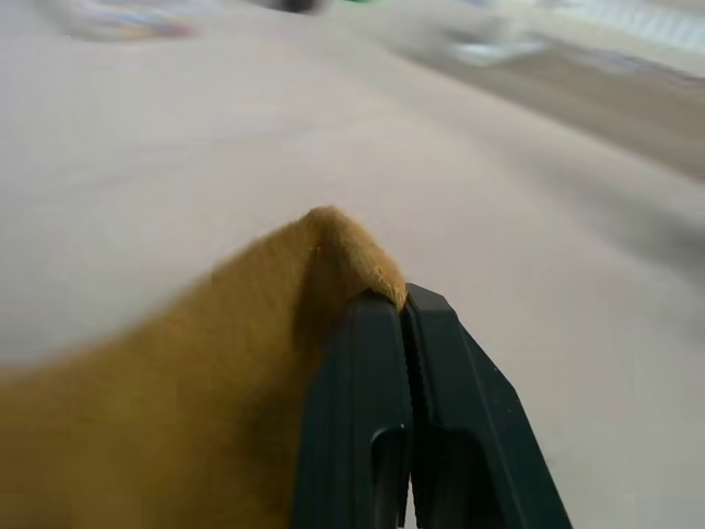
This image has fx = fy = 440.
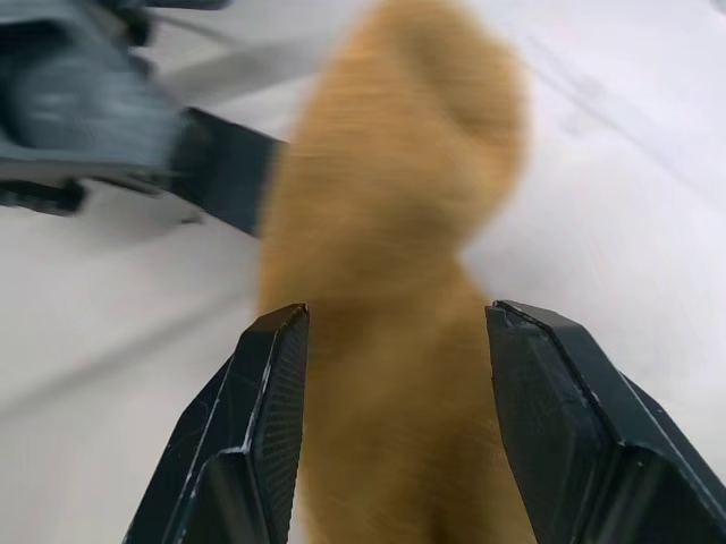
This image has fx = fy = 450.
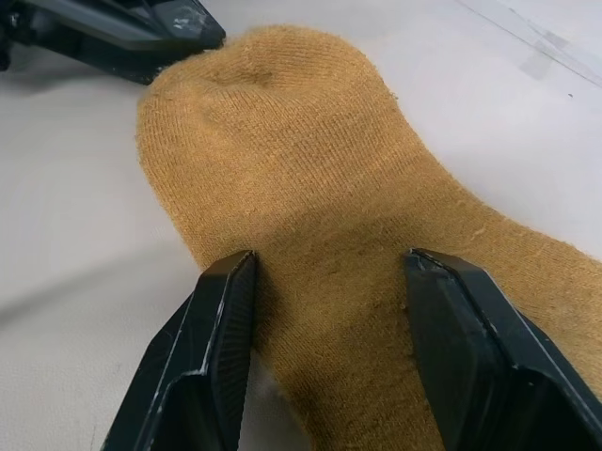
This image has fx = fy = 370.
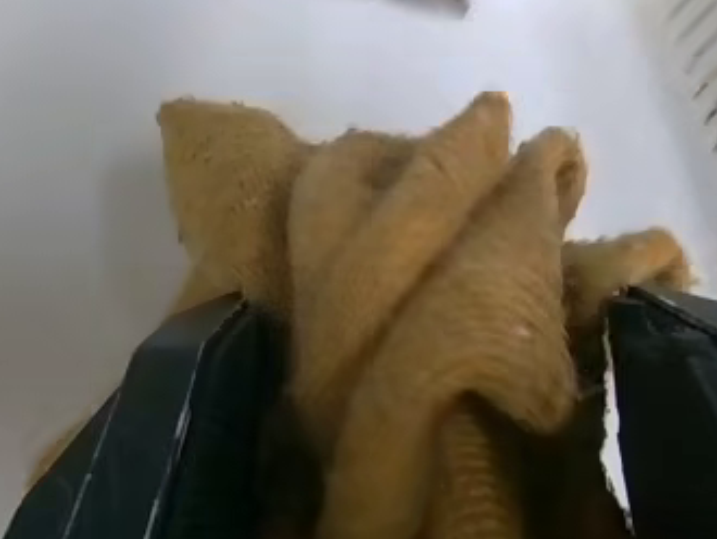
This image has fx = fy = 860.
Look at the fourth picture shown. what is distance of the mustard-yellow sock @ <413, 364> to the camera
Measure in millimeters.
79 mm

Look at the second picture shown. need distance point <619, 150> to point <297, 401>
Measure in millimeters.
222 mm

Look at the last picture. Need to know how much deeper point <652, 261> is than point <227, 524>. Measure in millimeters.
28 mm

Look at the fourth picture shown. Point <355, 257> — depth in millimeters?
87 mm

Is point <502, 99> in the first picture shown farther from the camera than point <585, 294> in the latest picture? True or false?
True

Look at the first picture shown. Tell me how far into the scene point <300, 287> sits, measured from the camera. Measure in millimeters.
117 mm

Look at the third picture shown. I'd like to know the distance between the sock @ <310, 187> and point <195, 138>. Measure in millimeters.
37 mm

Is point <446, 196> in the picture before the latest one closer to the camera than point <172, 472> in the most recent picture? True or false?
False

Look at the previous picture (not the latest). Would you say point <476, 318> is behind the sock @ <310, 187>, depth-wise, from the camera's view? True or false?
False

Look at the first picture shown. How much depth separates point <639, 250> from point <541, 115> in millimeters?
138 mm

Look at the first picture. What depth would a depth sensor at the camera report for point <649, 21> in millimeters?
296 mm

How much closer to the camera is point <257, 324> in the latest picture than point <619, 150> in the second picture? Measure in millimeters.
136 mm

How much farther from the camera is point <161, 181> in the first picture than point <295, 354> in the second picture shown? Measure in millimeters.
131 mm

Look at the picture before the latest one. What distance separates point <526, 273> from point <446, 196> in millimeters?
30 mm

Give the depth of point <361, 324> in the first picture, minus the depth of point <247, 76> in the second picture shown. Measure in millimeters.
-143 mm

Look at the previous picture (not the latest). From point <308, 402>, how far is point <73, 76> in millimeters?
143 mm

